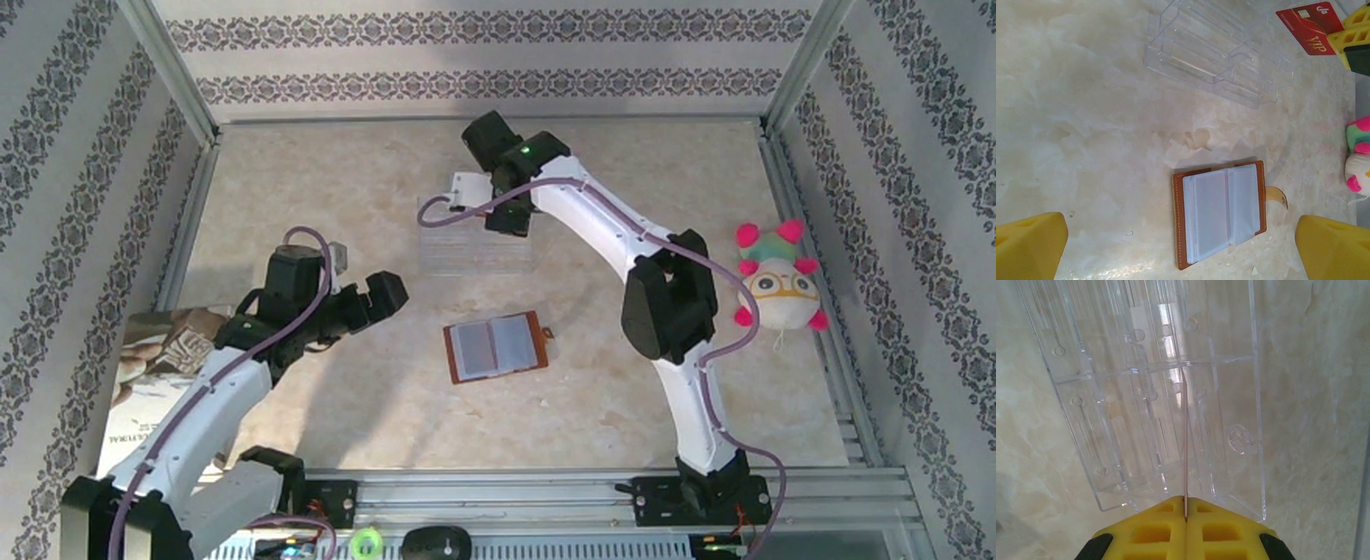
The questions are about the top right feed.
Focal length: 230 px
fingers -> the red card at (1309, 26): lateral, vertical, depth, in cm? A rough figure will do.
14 cm right, then 8 cm up, then 20 cm forward
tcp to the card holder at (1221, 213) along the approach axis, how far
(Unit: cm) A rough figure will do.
roughly 14 cm
